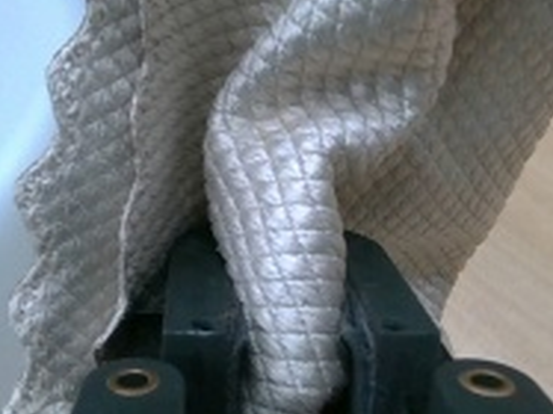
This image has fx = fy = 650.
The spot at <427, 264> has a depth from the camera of 10.1 centimetres.
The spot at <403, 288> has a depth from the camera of 8.2 centimetres.
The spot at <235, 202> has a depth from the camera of 8.0 centimetres.
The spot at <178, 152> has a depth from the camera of 8.3 centimetres.
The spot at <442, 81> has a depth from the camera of 8.1 centimetres.
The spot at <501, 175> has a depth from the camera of 9.1 centimetres.
